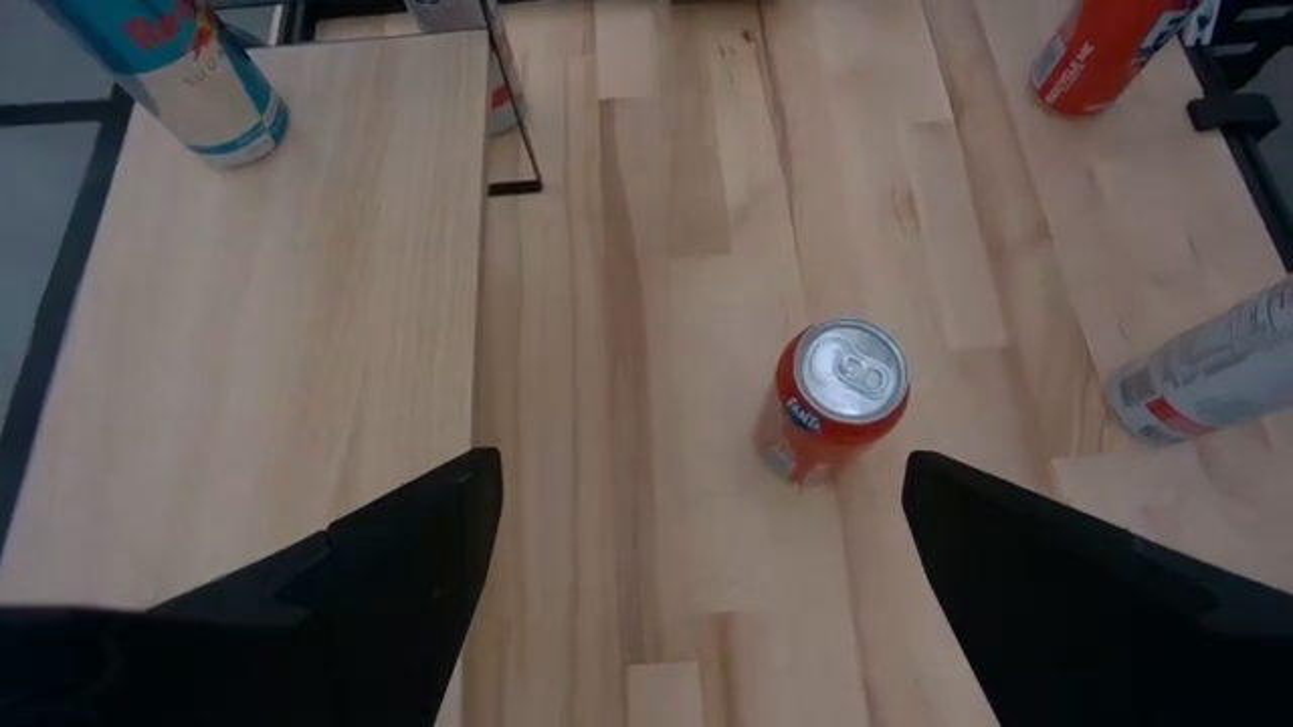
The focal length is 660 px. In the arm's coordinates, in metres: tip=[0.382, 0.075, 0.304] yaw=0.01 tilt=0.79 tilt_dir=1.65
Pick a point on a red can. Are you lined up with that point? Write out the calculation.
Red can: at (837, 400)
Going straight down, the gripper lands at: (709, 621)
Offset right in the picture ≈ 0.063 m
Offset up in the picture ≈ 0.087 m
Picture right, in the arm's axes = (cos(yaw), sin(yaw)) = (cos(0.01), sin(0.01)) = (1.000, 0.010)
Picture up, in the arm's axes = (-sin(yaw), cos(yaw)) = (-0.010, 1.000)
Move = offset right · picture right + offset up · picture up = 0.063 · (1.000, 0.010) + 0.087 · (-0.010, 1.000) = (0.062, 0.088) m
New position = tip + move = (0.382, 0.075) + (0.062, 0.088) = (0.444, 0.163) m
Length of the move = √(0.062² + 0.088²) = 0.108 m
Lined up (within 0.02 m)? 0.108 ≥ 0.02, so no
